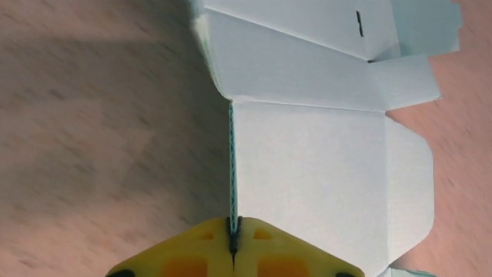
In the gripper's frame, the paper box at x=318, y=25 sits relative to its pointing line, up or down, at 0.038 m up.
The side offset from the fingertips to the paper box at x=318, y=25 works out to 0.047 m right.
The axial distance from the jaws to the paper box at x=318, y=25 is 0.122 m.
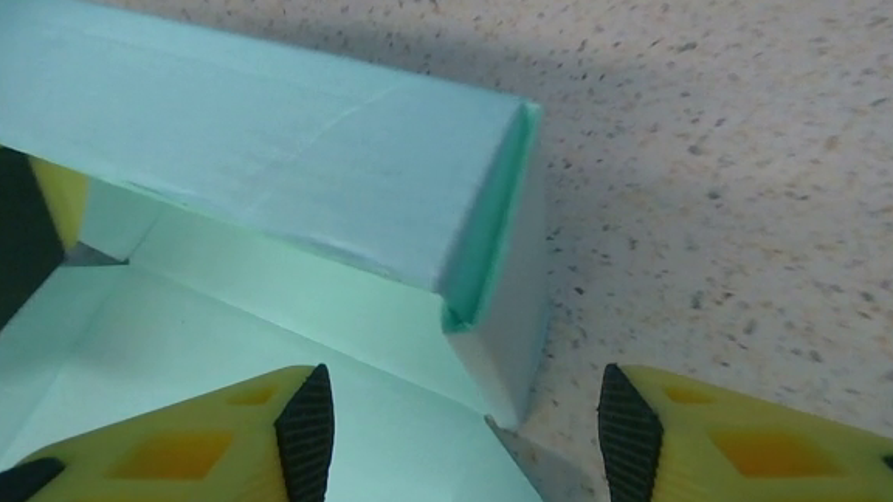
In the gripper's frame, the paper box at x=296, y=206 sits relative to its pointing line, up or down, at 0.024 m up.
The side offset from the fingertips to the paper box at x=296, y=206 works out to 0.027 m left.
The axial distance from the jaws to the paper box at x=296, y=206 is 0.016 m.
